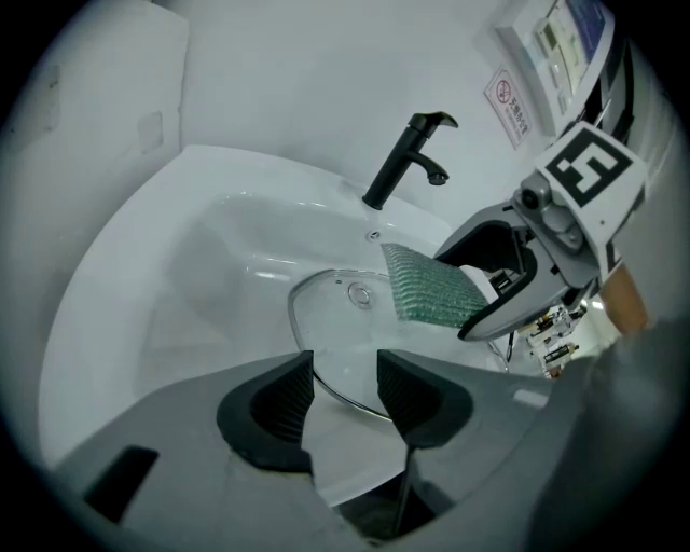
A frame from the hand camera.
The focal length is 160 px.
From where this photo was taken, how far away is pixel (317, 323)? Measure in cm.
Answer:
24.7 cm
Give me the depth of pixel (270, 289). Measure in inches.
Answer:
9.1 in
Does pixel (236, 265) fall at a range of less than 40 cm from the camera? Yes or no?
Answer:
Yes
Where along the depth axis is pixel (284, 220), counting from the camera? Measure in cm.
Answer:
22.0 cm
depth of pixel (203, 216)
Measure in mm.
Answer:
135 mm
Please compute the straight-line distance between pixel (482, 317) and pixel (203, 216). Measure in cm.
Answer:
27.5 cm
